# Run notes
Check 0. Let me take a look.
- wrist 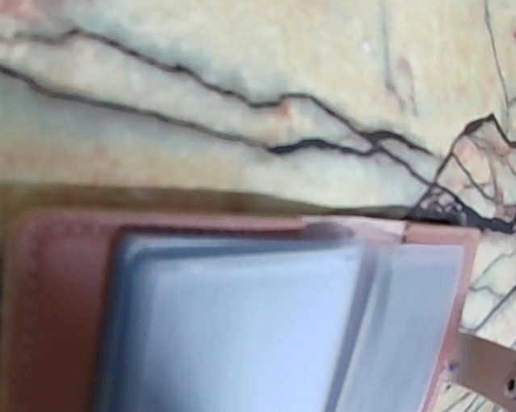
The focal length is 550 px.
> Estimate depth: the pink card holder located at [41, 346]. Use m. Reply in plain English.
About 0.075 m from the camera.
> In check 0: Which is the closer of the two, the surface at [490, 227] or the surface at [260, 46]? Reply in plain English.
The surface at [260, 46], by the look of it.
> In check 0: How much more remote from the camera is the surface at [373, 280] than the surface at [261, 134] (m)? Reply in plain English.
By about 0.024 m.
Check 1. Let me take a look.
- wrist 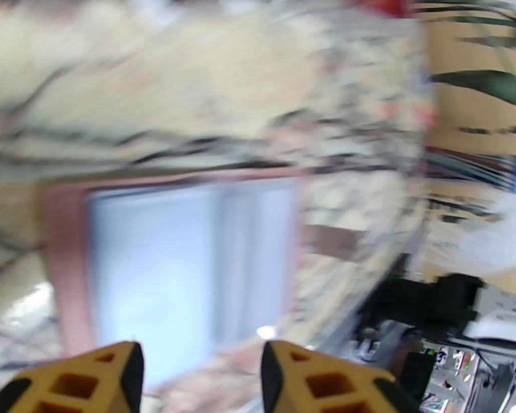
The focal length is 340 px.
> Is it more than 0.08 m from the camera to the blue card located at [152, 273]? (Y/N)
Y
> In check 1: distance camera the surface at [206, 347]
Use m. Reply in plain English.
The camera is 0.167 m from the surface at [206, 347].
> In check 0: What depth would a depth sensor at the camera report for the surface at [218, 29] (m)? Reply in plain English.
The depth is 0.093 m.
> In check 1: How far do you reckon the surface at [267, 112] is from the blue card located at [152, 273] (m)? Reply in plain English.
roughly 0.109 m
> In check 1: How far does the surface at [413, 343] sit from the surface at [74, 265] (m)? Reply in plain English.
Best guess: 0.839 m.
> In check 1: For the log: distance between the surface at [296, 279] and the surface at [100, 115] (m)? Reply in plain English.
Roughly 0.178 m.
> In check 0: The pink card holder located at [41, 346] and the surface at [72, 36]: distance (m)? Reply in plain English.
About 0.047 m apart.
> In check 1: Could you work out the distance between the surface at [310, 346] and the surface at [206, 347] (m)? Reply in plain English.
That's roughly 0.153 m.
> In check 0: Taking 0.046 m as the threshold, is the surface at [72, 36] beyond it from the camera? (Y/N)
Y
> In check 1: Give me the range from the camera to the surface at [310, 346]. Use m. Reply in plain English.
The camera is 0.288 m from the surface at [310, 346].
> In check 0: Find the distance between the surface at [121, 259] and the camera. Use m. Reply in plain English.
0.078 m, roughly.
